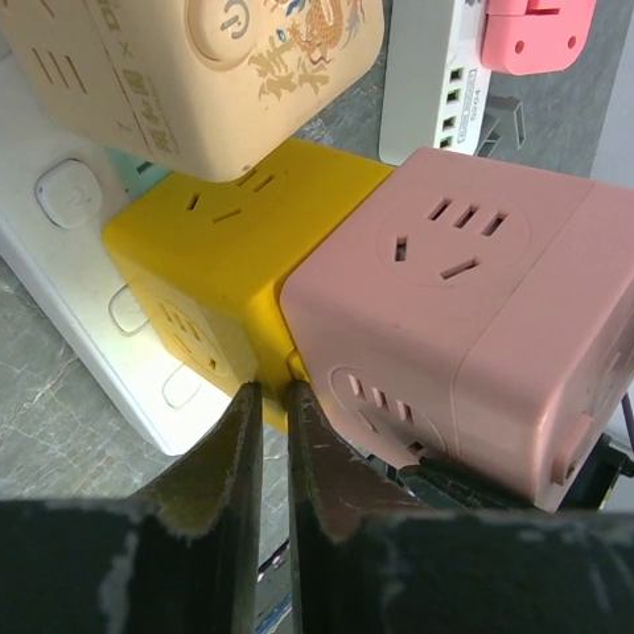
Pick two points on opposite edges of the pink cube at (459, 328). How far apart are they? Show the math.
Real size: about 6.7 cm
Edge pixels: (425, 453), (506, 164)
Size in the image = sqrt((506 - 425)^2 + (453 - 164)^2) = 300 px
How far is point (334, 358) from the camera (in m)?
0.127
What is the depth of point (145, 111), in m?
0.100
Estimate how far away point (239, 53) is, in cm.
9.2
